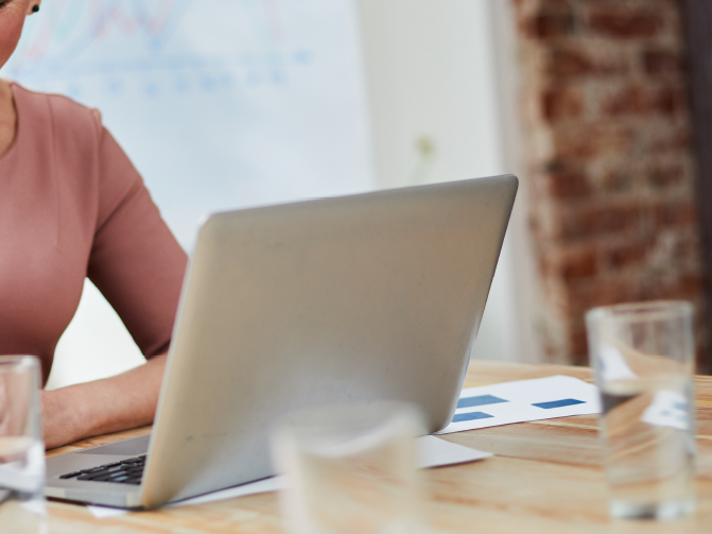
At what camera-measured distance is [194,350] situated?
0.79 m

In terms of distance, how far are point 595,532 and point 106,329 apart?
1670 millimetres

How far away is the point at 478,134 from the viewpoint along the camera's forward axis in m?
2.70

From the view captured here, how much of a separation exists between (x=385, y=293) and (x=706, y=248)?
2.22m

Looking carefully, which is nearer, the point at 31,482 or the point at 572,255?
the point at 31,482

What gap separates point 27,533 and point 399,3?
224 cm

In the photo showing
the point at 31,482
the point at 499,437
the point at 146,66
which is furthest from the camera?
the point at 146,66

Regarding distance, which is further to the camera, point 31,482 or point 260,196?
point 260,196

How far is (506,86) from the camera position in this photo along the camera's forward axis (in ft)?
8.82

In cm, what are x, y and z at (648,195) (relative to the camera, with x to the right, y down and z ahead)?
(71, -17, 285)

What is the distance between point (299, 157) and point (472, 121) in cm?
43

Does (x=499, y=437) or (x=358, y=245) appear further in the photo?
(x=499, y=437)

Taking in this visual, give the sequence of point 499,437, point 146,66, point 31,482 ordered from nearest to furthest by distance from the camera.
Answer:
1. point 31,482
2. point 499,437
3. point 146,66

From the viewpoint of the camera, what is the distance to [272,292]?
81cm

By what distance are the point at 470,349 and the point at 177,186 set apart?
1466 millimetres

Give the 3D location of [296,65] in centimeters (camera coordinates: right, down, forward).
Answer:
(-13, -45, 256)

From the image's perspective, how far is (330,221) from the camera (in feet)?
2.73

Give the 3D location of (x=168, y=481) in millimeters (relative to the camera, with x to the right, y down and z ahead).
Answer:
(-139, 158, 846)

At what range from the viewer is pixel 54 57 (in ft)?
7.24

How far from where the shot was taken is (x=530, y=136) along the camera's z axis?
106 inches

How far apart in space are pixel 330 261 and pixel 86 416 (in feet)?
1.40

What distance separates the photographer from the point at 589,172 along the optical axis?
2.74 metres

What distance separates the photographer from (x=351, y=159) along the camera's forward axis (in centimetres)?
266
